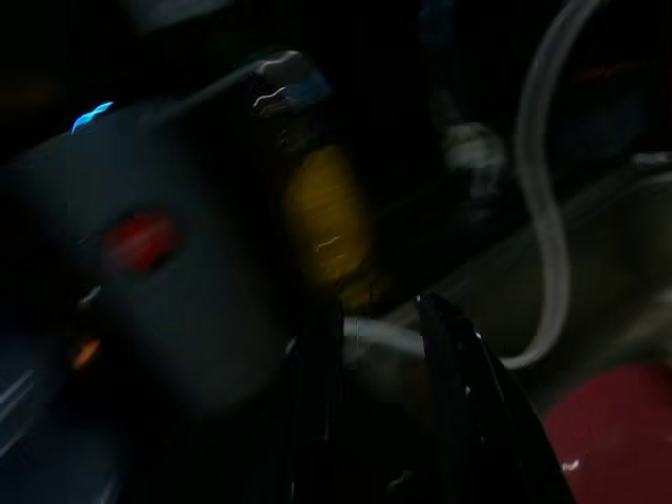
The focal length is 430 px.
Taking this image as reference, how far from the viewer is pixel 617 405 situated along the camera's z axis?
1.289 ft

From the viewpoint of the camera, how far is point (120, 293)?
0.958 feet

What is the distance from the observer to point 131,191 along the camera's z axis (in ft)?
0.92

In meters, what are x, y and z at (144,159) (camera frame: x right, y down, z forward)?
(-0.129, -0.062, 0.283)

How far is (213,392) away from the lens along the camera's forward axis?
33.6 cm

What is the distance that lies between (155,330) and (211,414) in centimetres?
8.7

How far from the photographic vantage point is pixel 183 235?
0.993 ft

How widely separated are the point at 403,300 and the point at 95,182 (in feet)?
0.98

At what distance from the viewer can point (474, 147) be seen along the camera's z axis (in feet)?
1.61

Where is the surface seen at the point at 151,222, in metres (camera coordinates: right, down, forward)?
(-0.126, -0.020, 0.288)

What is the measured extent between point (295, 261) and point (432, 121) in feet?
0.83

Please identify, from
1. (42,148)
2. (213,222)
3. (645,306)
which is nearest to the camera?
(42,148)

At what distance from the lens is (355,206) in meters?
0.44

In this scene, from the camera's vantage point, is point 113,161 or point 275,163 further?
point 275,163

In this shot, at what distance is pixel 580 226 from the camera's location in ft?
1.73

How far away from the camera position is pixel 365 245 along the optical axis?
45.7 cm

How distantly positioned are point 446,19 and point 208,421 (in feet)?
1.53

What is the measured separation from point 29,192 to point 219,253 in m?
0.13

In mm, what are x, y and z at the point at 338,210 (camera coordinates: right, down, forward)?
(1, -42, 436)

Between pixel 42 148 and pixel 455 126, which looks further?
pixel 455 126

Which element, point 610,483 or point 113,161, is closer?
point 113,161

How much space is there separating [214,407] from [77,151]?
212 millimetres

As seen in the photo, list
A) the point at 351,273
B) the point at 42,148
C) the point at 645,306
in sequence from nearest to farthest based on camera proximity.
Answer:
the point at 42,148 → the point at 351,273 → the point at 645,306
